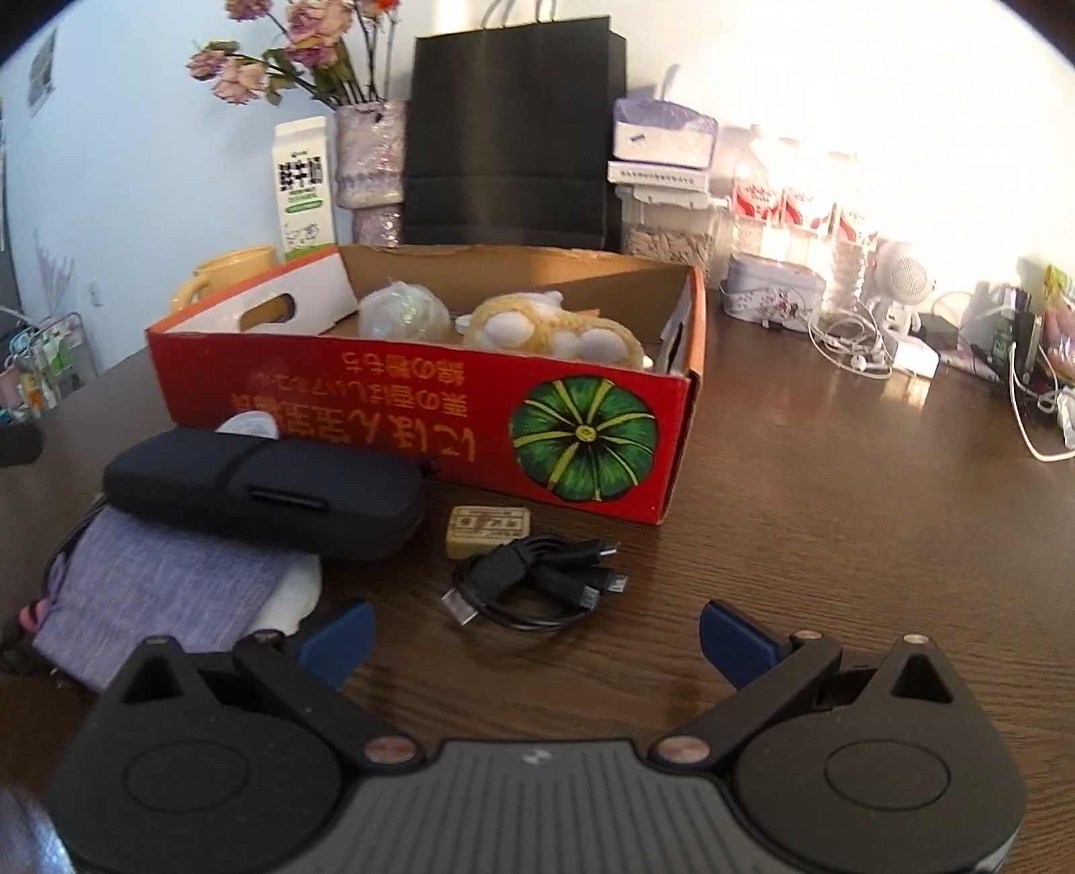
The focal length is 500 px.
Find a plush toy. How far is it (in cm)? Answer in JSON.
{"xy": [531, 323], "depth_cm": 26.0}
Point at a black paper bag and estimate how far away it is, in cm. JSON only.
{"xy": [509, 110], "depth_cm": 44.6}
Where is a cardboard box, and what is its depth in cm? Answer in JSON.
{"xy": [595, 438], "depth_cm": 19.4}
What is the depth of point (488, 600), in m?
0.17
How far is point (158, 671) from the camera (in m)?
0.07
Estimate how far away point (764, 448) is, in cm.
27.2
